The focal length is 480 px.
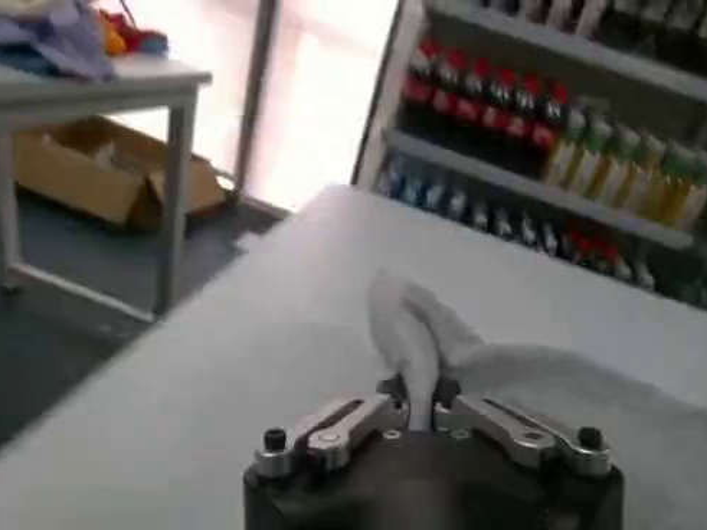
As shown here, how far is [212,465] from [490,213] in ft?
4.392

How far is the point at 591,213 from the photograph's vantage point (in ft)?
4.127

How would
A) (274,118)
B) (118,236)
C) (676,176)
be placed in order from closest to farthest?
(676,176), (118,236), (274,118)

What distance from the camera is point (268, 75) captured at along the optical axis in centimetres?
201.1

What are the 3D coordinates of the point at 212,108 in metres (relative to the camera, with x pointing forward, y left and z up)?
(2.148, 0.617, 0.688)

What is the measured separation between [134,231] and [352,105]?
38.80 inches

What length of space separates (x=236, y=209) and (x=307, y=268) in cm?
197.9

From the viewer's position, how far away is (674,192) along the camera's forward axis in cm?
119.6

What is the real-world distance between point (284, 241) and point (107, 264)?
1.437m

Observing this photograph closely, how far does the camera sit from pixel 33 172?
1860mm

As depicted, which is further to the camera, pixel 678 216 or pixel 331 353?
pixel 678 216

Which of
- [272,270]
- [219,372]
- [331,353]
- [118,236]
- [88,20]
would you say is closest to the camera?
[219,372]

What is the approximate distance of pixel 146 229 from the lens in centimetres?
187.6

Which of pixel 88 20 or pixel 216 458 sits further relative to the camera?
pixel 88 20

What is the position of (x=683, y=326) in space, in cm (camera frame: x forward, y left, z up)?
(50.1, -36.9, -6.8)

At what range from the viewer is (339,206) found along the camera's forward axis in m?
0.543

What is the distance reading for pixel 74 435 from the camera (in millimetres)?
218

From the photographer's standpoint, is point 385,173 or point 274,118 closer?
point 385,173

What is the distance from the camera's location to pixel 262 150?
214.8 cm

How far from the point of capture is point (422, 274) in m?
0.449

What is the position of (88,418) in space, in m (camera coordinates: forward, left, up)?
(0.228, 0.123, -0.071)

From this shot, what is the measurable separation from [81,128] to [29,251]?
84.2cm

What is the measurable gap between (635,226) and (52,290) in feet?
5.310
